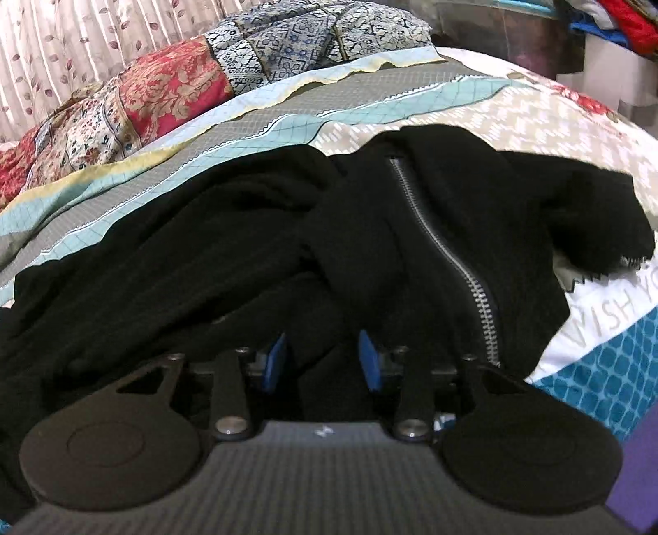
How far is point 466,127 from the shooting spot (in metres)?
0.287

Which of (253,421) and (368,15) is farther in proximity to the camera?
(368,15)

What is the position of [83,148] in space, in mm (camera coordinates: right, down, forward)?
(-520, -257, 494)

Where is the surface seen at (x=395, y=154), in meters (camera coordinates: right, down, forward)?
(0.053, -0.078, 0.202)

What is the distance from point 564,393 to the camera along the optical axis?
109 millimetres

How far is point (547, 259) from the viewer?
12.9 cm

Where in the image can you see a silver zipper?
(448, 254)

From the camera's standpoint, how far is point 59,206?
496 mm

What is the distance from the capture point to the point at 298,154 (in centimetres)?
26.1

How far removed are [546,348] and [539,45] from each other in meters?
0.638

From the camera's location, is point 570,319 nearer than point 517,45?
Yes

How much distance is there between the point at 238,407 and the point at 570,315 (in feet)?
0.548

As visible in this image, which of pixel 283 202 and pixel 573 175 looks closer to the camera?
pixel 573 175

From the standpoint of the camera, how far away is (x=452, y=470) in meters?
0.041

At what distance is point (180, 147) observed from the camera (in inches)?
18.92

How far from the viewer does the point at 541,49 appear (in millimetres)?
378

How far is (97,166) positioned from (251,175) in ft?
1.597

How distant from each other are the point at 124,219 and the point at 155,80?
0.422 m
